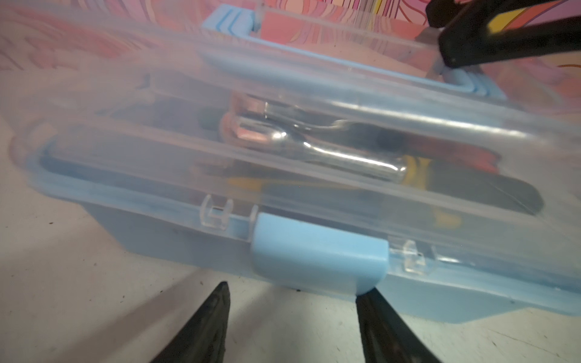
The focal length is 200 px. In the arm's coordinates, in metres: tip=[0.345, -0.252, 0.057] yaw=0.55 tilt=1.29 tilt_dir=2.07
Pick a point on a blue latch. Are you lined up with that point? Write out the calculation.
Blue latch: at (317, 257)
Where the gripper would land, going straight down: (290, 295)
Gap right in the image: about 0.002 m
Gap up in the image: about -0.002 m
Image right, in the arm's axes = (cos(yaw), sin(yaw)) = (cos(0.55), sin(0.55)) = (0.853, 0.523)
Image up, in the arm's axes = (-sin(yaw), cos(yaw)) = (-0.523, 0.853)
Move = gap right * image right + gap up * image up = 0.002 * (0.853, 0.523) + (-0.002) * (-0.523, 0.853) = (0.003, -0.001) m
Target = tip + move = (0.345, -0.252) + (0.003, -0.001) = (0.348, -0.253) m
Length of the move = sqrt(0.003^2 + (-0.001)^2) = 0.003 m
Lined up (within 0.02 m)? 0.003 < 0.02, so yes
